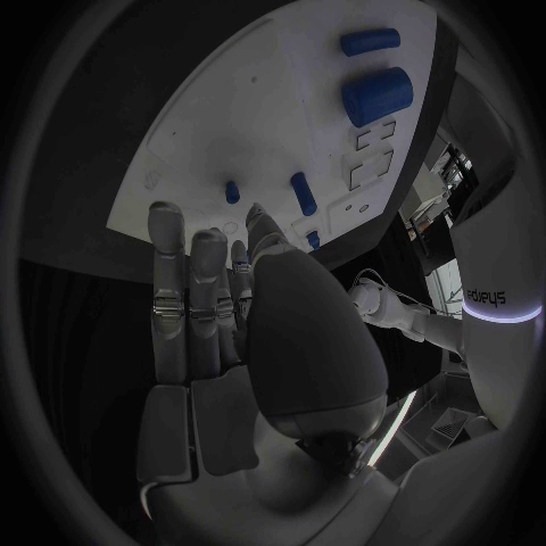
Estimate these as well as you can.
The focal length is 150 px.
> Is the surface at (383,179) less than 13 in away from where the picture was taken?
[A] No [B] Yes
B
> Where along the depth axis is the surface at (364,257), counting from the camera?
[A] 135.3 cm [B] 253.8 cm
A
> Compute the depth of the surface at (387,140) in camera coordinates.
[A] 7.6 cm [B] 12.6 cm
B
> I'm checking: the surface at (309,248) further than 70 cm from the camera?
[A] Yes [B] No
B
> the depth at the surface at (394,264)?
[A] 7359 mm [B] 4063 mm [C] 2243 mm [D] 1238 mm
D
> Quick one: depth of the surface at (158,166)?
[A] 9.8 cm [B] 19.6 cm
A
